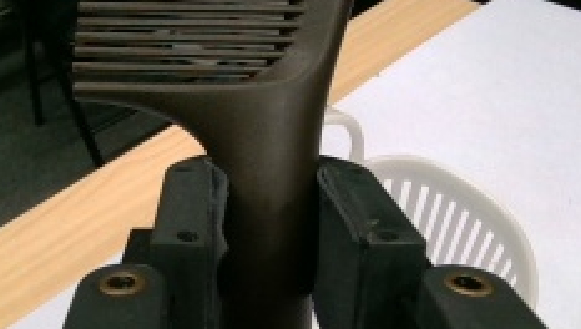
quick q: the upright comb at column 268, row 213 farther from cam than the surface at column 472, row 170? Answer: no
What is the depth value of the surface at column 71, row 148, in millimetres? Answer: 1416 mm.
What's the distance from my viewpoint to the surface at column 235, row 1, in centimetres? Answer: It's about 10.1 cm away.
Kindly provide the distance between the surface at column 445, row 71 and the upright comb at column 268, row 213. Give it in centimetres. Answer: Best guess: 39.2 cm.
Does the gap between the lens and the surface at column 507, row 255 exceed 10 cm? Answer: yes
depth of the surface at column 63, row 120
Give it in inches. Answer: Roughly 59.3 in from the viewpoint.
